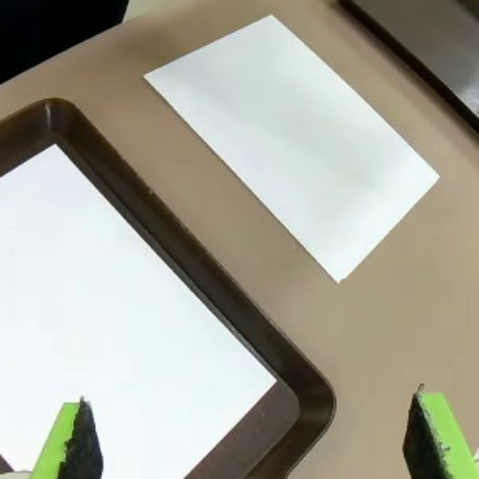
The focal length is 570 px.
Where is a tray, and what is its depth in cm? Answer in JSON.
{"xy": [470, 57], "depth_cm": 79.1}
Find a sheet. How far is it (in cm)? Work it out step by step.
Pixel: (299, 136)
Edge pixels: (207, 47), (388, 229)
Size in the image = sqrt((388 - 207)**2 + (229 - 47)**2) = 257 px
Physical size ~ 29.0 cm
Distance from the camera = focal length * physical size / size in the image = 570 * 29.0 / 257 = 64.3 cm
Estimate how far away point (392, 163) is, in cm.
63.8
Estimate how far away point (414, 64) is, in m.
0.72
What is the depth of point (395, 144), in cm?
65.4
